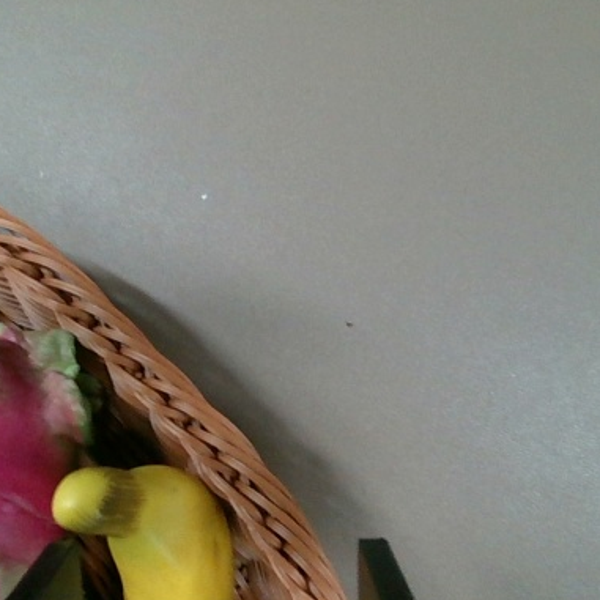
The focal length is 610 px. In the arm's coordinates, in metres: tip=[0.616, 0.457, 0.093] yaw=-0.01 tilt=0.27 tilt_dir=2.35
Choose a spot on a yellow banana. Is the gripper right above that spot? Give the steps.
Yellow banana: pixel (162, 522)
Going straight down, the gripper lands at: (244, 536)
Error right in the picture ≈ -0.022 m
Error up in the picture ≈ 0.007 m
Picture right, in the arm's axes = (cos(yaw), sin(yaw)) = (cos(-0.01), sin(-0.01)) = (1.000, -0.010)
Picture up, in the arm's axes = (-sin(yaw), cos(yaw)) = (0.010, 1.000)
Move = error right · picture right + error up · picture up = -0.022 · (1.000, -0.010) + 0.007 · (0.010, 1.000) = (-0.022, 0.007) m
New position = tip + move = (0.616, 0.457) + (-0.022, 0.007) = (0.594, 0.464) m
Length of the move = √((-0.022)² + 0.007²) = 0.023 m
Lined up (within 0.02 m)? 0.023 ≥ 0.02, so no
